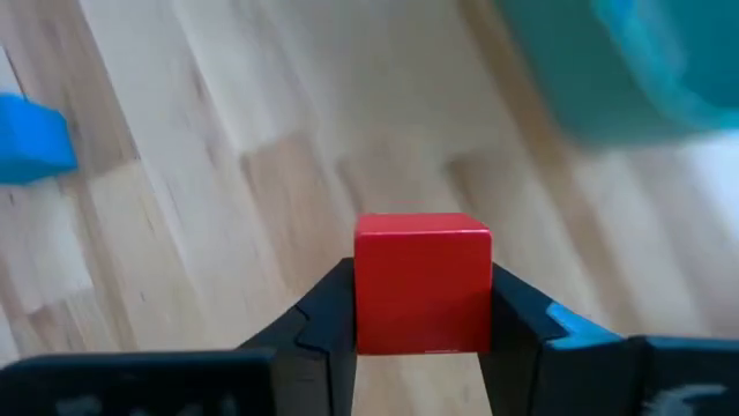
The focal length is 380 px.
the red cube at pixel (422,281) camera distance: 8.5 cm
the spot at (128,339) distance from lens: 18.2 cm
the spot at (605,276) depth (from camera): 18.8 cm
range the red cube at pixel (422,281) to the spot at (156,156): 16.6 cm
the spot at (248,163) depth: 19.0 cm
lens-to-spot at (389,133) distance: 19.2 cm
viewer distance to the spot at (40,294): 18.3 cm
